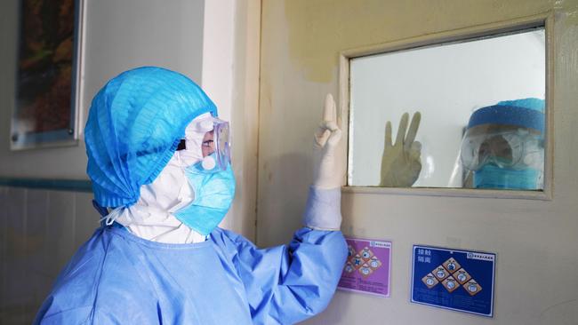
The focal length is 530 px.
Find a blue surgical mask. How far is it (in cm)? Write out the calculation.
Pixel: (207, 197)
Endpoints: (196, 231), (218, 166)
Apparent span = sqrt((218 - 196)**2 + (231 - 166)**2) = 69 px
True span ~ 12.0 cm
Depth = focal length * true span / apparent span = 530 * 12.0 / 69 = 92.2 cm
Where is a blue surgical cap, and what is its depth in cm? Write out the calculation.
Pixel: (138, 130)
Endpoints: (95, 200), (175, 72)
Apparent span = sqrt((175 - 95)**2 + (200 - 72)**2) = 151 px
True span ~ 25.1 cm
Depth = focal length * true span / apparent span = 530 * 25.1 / 151 = 88.1 cm
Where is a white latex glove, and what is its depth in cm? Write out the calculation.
Pixel: (328, 149)
Endpoints: (327, 188), (329, 94)
Apparent span = sqrt((329 - 327)**2 + (188 - 94)**2) = 94 px
True span ~ 17.9 cm
Depth = focal length * true span / apparent span = 530 * 17.9 / 94 = 100.9 cm
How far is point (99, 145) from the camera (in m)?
0.89
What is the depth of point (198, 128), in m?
0.92
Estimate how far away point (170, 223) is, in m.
0.89
